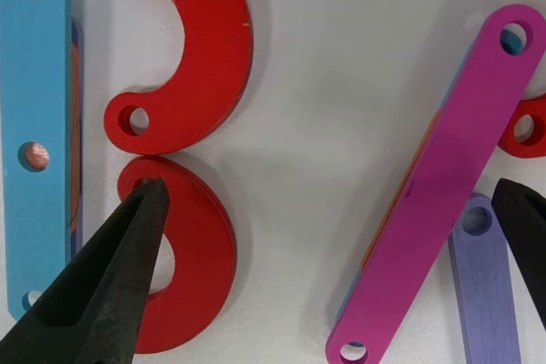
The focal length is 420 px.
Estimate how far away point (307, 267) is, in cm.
15.0
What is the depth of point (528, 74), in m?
0.120
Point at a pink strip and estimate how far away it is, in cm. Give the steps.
Pixel: (495, 75)
Edge pixels: (408, 176), (464, 205)
Size in the image = √((464 - 408)² + (205 - 176)²) = 63 px
Physical size ≈ 2.0 cm
Distance = focal length × physical size / size in the image = 420 × 2.0 / 63 = 13.3 cm
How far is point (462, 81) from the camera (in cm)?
12.3
